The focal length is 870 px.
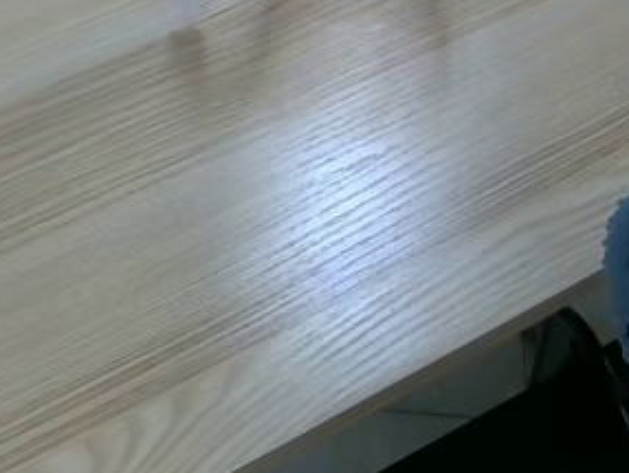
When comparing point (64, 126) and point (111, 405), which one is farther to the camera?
point (64, 126)

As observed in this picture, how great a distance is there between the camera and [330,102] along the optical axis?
37.4 cm

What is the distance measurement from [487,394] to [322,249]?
0.793m

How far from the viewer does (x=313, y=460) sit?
103.9 cm

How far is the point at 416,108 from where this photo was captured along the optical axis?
1.216ft

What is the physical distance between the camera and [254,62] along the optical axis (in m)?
0.389

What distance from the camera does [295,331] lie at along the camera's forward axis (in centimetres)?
31.5

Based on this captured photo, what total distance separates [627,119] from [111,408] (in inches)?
9.18

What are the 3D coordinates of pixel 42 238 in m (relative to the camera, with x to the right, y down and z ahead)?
(-0.110, 0.001, 0.339)

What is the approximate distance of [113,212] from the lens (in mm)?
345

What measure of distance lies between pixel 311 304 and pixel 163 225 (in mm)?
68

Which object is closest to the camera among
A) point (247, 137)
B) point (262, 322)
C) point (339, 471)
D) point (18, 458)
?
point (18, 458)

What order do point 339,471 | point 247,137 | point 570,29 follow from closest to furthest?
point 247,137, point 570,29, point 339,471

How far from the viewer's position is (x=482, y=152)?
35.7 centimetres

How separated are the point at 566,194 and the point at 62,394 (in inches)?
8.00

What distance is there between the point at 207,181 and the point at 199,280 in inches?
1.83

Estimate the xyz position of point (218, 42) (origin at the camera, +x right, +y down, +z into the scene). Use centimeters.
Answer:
(-4.5, -9.0, 39.6)

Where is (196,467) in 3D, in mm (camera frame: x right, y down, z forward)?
(-40, 77, 289)

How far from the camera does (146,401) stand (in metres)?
0.301

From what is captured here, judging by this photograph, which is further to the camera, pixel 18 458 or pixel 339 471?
pixel 339 471

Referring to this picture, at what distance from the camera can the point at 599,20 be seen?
0.395 metres

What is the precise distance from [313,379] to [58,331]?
0.096 meters

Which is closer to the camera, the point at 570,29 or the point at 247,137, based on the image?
the point at 247,137
